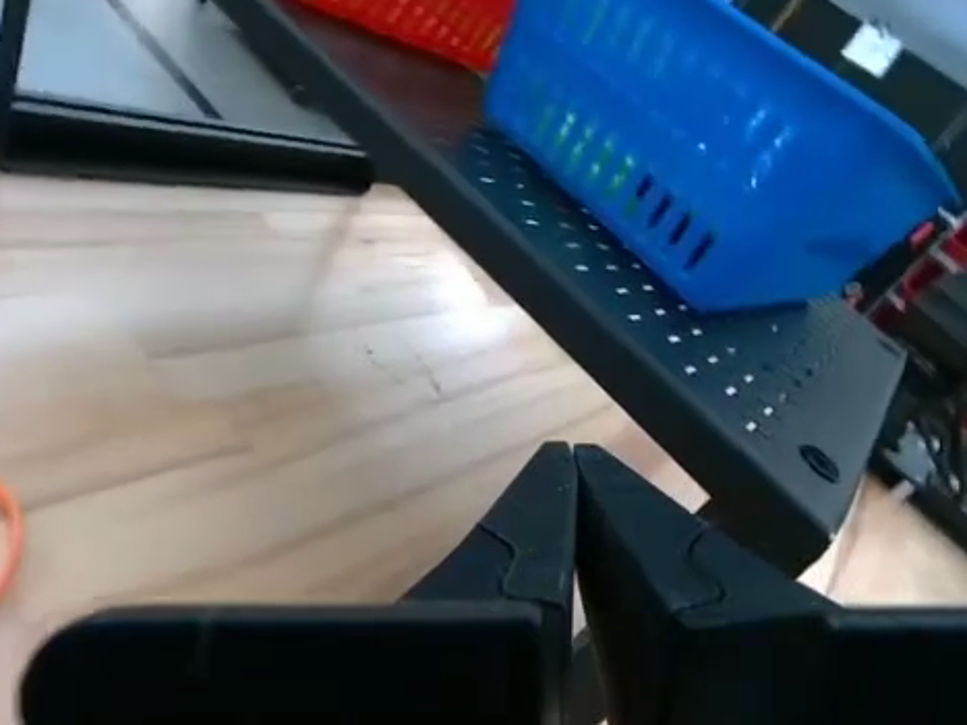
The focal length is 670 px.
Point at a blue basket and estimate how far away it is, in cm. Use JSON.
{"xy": [758, 179], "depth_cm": 14.4}
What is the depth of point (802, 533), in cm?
11.7
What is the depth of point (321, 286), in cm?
34.1
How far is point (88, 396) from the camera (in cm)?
21.9
